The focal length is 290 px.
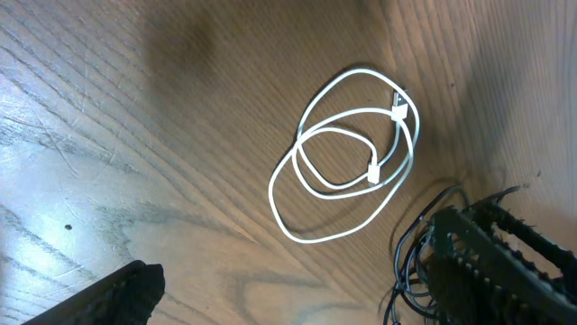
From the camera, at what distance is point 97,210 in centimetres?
17.7

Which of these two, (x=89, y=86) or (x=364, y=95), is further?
(x=364, y=95)

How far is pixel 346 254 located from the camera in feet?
0.980

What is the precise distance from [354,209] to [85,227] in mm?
213

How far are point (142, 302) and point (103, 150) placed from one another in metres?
0.117

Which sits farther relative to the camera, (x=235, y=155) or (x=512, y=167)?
(x=512, y=167)

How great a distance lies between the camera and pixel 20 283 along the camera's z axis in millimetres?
173

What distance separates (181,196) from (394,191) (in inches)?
8.02

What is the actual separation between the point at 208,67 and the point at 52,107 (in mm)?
83

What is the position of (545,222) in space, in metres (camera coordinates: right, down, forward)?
(0.456, 0.104, 0.518)

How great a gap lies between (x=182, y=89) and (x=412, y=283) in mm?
359

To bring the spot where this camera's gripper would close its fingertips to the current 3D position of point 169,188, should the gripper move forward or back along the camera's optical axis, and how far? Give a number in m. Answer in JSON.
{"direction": "forward", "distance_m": 0.097}

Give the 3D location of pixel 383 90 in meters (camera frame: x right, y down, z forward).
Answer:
(0.077, -0.061, 0.242)

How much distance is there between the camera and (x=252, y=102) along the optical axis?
196 mm

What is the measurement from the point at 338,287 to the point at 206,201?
0.611 ft

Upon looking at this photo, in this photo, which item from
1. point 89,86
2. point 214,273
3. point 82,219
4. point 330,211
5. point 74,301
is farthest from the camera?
point 330,211

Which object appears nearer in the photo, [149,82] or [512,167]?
[149,82]

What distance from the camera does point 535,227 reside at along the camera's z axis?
50.8cm

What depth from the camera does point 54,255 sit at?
0.574ft

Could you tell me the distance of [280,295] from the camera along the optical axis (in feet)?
0.912

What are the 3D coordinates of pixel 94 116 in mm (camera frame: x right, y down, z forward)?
(-108, -26, 159)

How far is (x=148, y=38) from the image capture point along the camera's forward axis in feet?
0.515

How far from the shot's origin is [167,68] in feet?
0.544

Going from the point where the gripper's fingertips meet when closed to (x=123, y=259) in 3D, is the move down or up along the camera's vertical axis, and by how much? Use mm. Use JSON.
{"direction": "down", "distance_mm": 30}

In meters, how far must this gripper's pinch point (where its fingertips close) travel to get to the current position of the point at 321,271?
0.212

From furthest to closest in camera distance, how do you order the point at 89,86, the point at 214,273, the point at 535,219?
the point at 535,219 > the point at 214,273 > the point at 89,86

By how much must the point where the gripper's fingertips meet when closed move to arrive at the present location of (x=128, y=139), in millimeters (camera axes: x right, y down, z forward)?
(-94, -48, 75)
